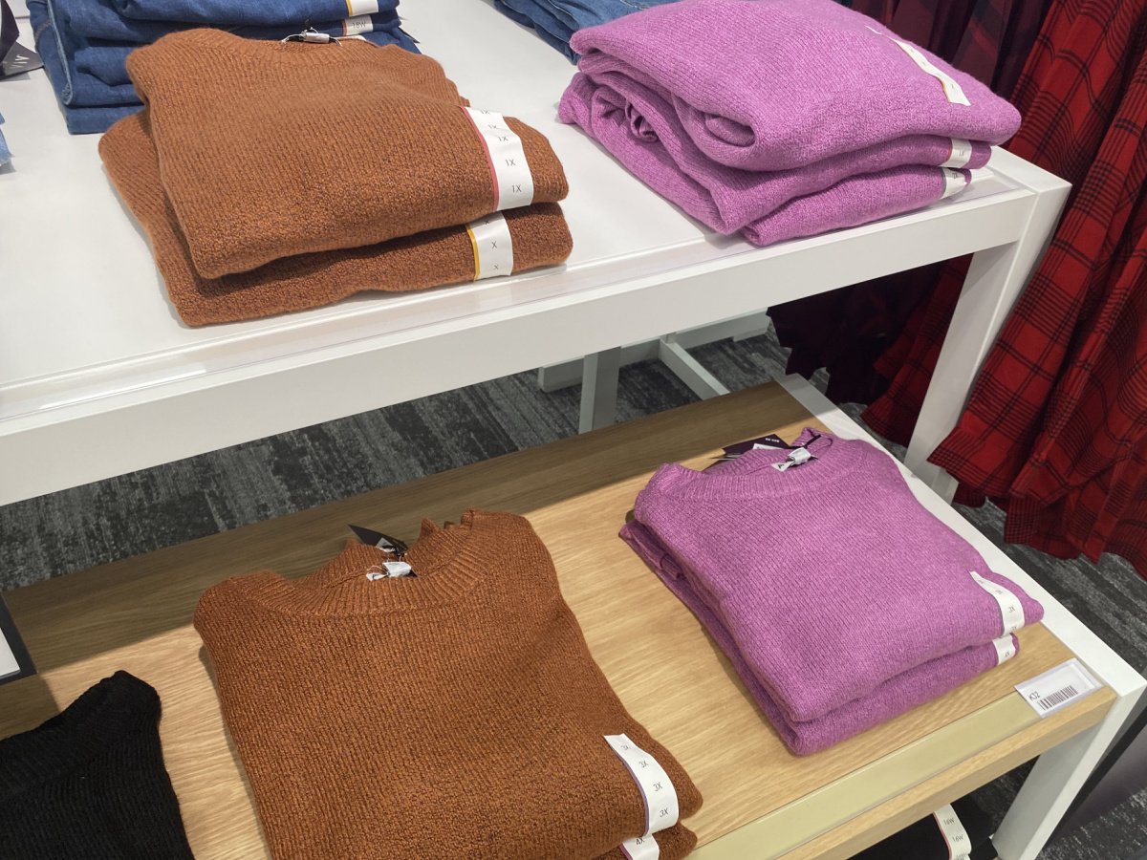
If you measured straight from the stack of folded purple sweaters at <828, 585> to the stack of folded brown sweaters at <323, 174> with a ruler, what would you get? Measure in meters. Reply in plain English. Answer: roughly 0.570m
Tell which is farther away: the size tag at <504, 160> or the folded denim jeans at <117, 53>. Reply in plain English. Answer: The folded denim jeans is farther.
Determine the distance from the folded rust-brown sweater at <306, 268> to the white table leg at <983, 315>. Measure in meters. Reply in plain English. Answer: Looks like 0.760m.
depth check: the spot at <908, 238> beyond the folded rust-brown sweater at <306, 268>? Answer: Yes
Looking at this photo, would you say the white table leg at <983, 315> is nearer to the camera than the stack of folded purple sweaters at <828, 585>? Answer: No
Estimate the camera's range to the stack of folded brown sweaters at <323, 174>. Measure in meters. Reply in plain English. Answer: Roughly 0.966m.
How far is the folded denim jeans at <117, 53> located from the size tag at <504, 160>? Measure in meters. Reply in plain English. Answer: approx 0.446m
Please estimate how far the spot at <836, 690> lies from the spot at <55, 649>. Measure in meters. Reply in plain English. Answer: Best guess: 0.723m.
